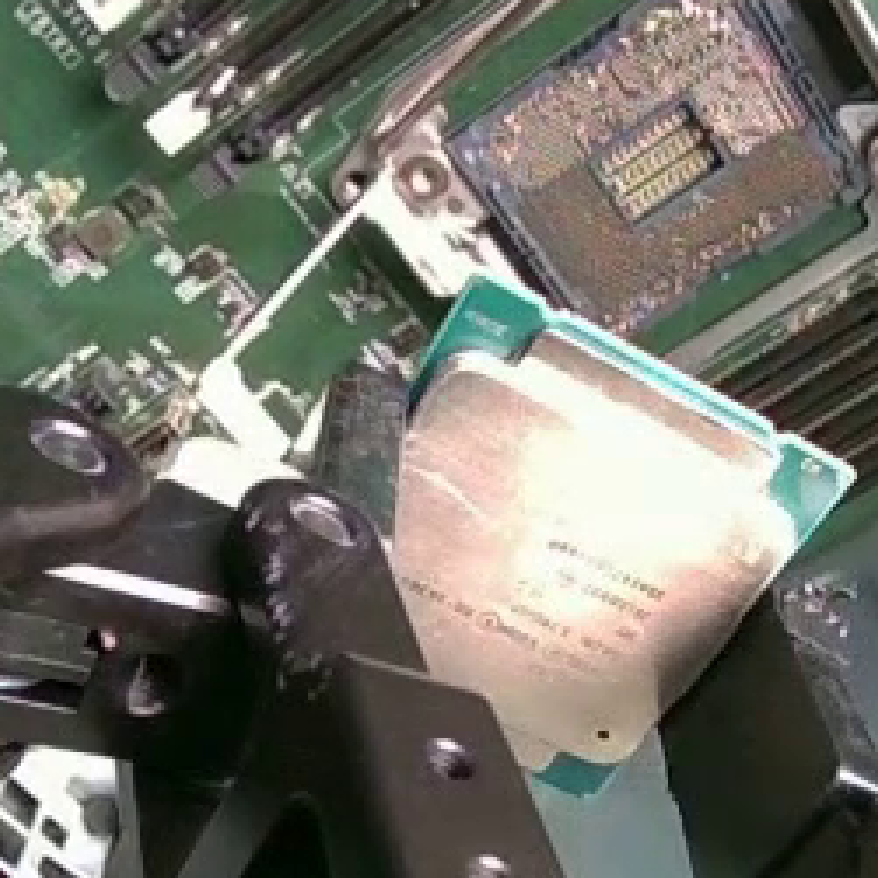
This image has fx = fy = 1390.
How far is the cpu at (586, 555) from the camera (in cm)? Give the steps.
True size ≈ 4.1 cm
Edges: (401, 442), (726, 640)
Size in the image = √((726 - 401)² + (640 - 442)²) = 381 px
Distance from the camera = focal length × true size / size in the image = 1390 × 4.1 / 381 = 15.0 cm
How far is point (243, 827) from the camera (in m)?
0.10
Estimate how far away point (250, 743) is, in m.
0.10
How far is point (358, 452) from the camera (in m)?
0.14
